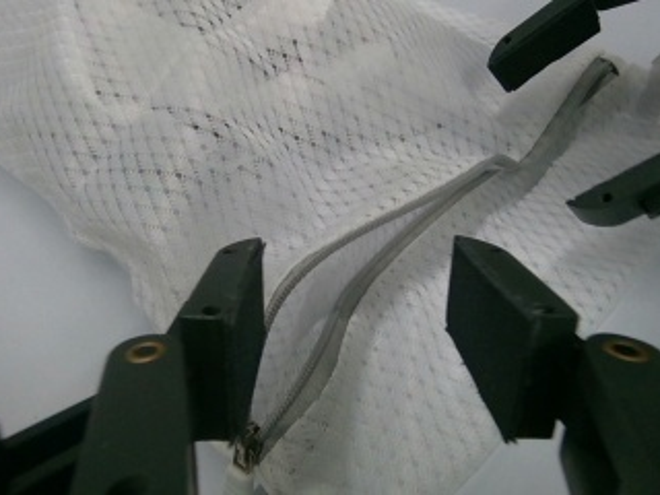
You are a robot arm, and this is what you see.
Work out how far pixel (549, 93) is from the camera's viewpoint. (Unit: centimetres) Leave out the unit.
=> 21.6
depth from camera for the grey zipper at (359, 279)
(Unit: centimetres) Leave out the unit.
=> 16.6
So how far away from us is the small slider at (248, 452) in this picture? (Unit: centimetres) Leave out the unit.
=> 10.9
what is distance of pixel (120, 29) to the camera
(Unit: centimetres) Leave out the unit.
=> 17.6
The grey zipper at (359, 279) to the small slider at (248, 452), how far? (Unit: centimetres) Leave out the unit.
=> 7.5
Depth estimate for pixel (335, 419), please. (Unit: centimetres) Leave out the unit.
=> 14.0
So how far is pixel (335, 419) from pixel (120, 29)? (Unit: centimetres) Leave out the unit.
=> 17.0
